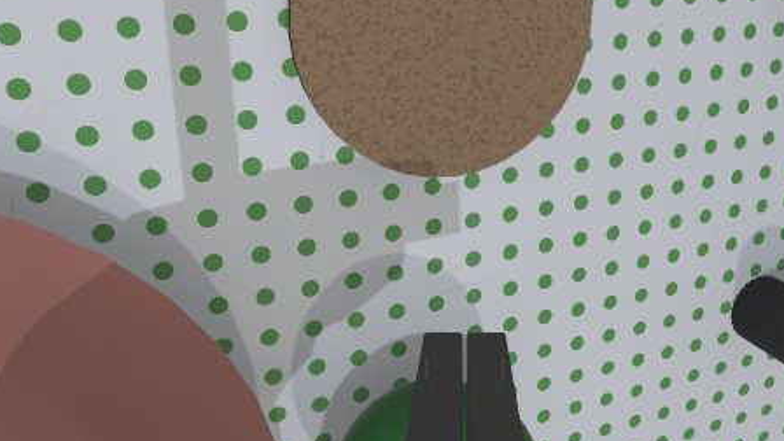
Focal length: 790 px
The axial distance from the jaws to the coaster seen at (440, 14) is 11cm.
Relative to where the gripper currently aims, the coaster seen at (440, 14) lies 1cm to the left and 3cm up.
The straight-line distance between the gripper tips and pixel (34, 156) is 13cm.
